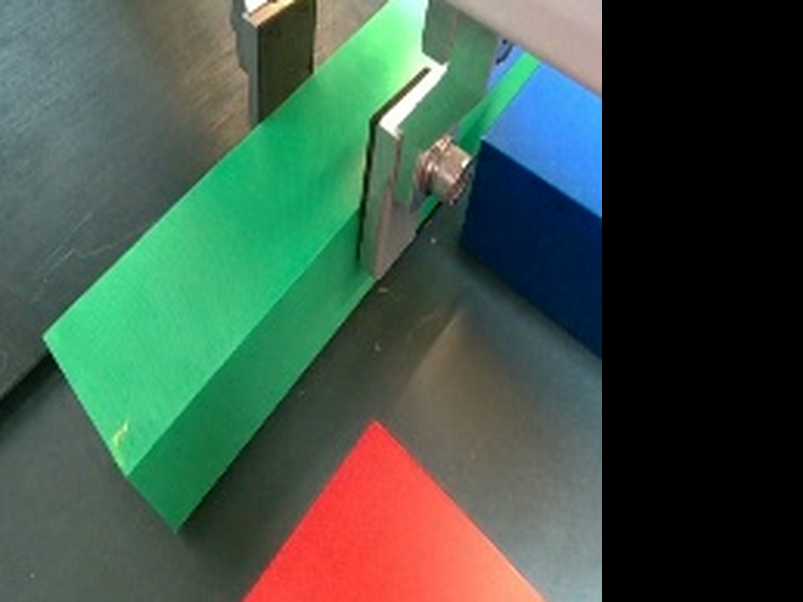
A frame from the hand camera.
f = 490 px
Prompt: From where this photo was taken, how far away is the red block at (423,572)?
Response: Roughly 63 mm.

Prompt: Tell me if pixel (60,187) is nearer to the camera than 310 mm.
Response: yes

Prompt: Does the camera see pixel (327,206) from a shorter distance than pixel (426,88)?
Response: no

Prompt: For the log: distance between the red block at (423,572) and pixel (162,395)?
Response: About 72 mm apart.

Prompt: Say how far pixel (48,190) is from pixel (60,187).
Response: Estimated: 4 mm.

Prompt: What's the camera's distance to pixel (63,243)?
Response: 156 mm.

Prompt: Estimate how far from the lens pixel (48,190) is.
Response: Close to 154 mm.

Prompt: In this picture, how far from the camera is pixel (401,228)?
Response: I'd estimate 140 mm.

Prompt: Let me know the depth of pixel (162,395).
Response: Around 116 mm.

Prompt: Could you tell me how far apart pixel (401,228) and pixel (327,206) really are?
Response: Close to 23 mm.

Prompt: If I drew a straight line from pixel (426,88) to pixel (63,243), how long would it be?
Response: roughly 117 mm

